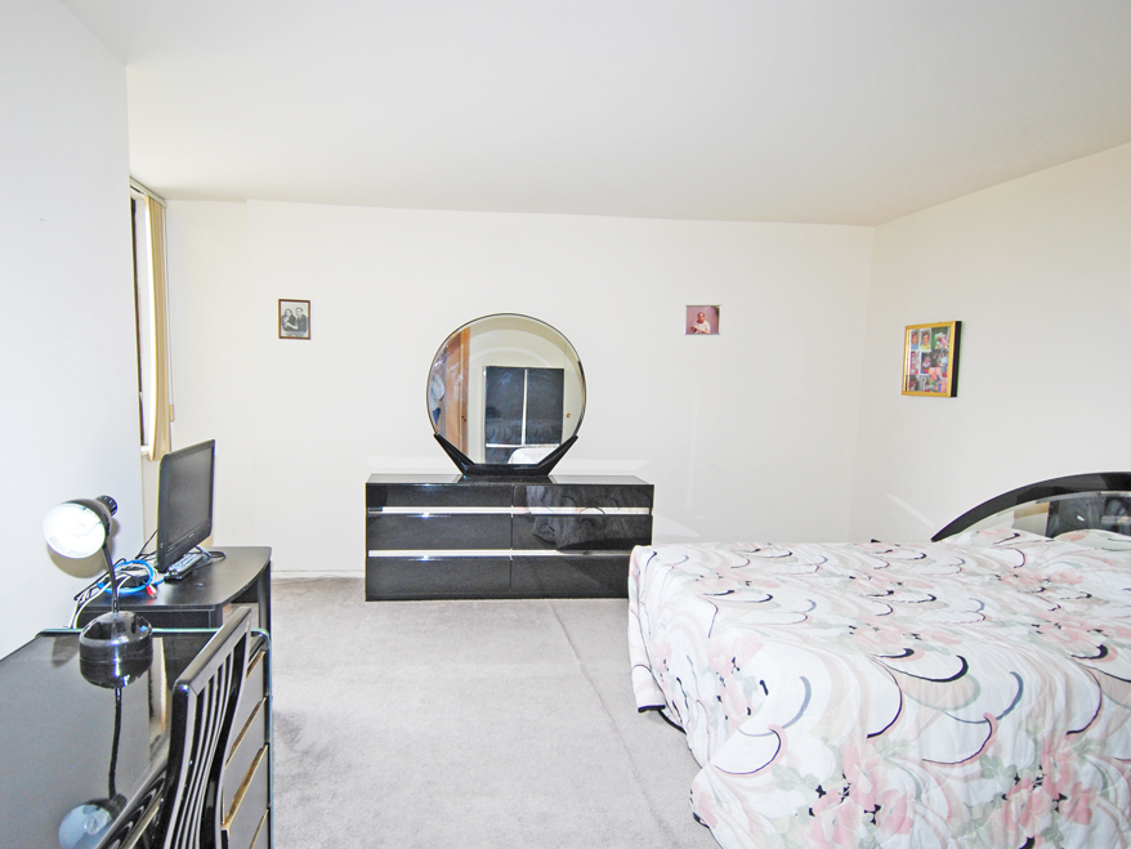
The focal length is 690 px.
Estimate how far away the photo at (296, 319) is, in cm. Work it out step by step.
Edge pixels: (294, 299), (294, 338)
True span: about 26.1 cm
Span in the image = 338 - 299 = 39 px
Distance = focal length * true span / span in the image = 690 * 26.1 / 39 = 461.8 cm
